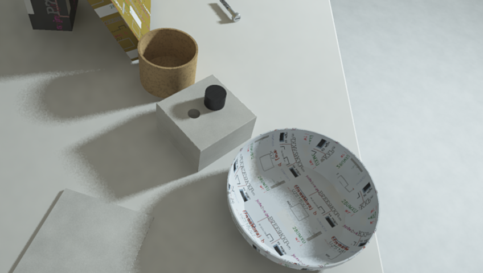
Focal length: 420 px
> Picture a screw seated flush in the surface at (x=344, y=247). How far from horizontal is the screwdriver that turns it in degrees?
46°
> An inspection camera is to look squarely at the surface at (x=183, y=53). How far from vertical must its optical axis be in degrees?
89°
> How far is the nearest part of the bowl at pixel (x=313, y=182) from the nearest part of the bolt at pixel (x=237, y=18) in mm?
201mm
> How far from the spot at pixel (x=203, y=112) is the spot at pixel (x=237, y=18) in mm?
192mm
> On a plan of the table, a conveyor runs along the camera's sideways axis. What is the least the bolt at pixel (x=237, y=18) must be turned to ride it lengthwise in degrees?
58°
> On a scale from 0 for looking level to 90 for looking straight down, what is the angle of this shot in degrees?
53°
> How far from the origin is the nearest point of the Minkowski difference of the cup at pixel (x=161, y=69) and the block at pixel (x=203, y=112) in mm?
17mm
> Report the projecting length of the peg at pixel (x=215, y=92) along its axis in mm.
15mm
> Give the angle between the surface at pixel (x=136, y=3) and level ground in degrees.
64°
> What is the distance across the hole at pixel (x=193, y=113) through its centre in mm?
12mm
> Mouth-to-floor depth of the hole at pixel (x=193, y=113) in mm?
9mm
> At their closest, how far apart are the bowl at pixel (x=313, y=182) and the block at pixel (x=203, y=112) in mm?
18mm
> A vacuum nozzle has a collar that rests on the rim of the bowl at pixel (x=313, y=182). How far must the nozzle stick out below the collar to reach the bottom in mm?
33mm
